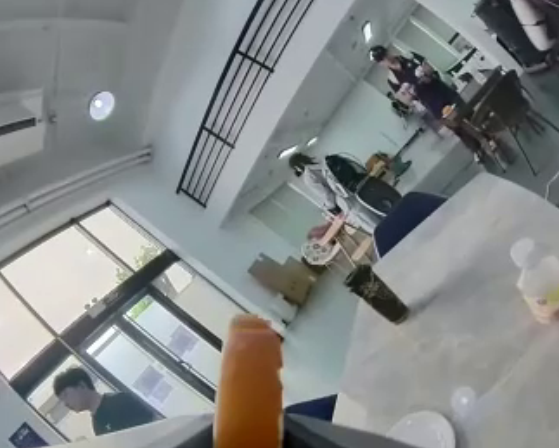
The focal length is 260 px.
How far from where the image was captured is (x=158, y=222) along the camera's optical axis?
4725 mm

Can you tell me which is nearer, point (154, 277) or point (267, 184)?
point (154, 277)

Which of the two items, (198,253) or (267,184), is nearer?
(198,253)

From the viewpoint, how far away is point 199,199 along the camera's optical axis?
5660mm

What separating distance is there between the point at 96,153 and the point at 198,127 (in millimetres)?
2197

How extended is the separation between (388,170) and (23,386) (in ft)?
24.35

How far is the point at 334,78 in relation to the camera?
480.6 cm

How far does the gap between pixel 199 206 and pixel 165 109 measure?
2.12 m

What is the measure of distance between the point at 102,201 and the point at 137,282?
1971 mm

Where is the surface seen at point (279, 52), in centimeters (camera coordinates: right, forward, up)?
(5.4, 392.3, 266.4)

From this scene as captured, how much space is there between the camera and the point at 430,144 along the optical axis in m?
5.26

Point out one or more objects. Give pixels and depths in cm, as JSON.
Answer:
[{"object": "plate", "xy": [423, 431], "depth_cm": 32.0}]

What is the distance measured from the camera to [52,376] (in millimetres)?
2183

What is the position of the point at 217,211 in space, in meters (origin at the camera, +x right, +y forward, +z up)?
(-1.325, 5.588, 0.285)

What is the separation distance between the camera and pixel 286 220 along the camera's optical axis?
20.981ft

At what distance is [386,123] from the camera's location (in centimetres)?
561.6

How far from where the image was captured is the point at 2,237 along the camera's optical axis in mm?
2767

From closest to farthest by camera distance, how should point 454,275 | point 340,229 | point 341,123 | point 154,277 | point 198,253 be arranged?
1. point 454,275
2. point 340,229
3. point 154,277
4. point 198,253
5. point 341,123
